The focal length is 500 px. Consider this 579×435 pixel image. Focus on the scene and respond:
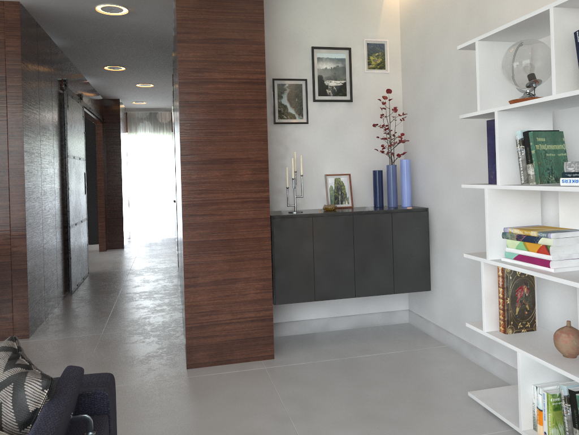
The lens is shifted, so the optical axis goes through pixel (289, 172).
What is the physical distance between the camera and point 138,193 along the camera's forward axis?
9.83 metres

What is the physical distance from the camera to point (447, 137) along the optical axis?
10.8ft

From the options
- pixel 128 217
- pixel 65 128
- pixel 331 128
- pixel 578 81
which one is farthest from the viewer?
pixel 128 217

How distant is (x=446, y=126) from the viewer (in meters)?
3.29

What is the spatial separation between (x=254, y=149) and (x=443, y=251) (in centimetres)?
145

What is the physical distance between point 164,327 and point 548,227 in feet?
9.55

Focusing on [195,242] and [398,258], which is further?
[398,258]

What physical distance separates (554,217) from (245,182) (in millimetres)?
1746

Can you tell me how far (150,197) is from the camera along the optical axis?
9.84 metres

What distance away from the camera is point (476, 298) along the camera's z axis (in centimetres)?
302

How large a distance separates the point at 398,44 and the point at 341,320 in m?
2.17

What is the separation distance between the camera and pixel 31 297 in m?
3.88

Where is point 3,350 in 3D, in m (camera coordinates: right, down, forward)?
(-0.87, 0.54, 1.51)

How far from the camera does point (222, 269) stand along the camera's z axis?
3.14m

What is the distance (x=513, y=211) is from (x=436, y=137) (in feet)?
3.60

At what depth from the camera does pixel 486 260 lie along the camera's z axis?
2404mm

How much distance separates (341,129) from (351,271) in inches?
42.3

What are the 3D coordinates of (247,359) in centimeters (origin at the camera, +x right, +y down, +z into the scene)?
(-27, 118, 317)

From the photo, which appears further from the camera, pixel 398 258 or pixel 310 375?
pixel 398 258

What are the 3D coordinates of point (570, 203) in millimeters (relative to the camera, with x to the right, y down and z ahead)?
(1263, 138, 2248)

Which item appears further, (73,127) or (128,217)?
(128,217)

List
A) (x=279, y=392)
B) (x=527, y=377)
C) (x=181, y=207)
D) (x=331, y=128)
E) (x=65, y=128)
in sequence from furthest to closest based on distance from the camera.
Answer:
(x=65, y=128) > (x=331, y=128) > (x=181, y=207) > (x=279, y=392) > (x=527, y=377)

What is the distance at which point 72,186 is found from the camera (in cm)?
540
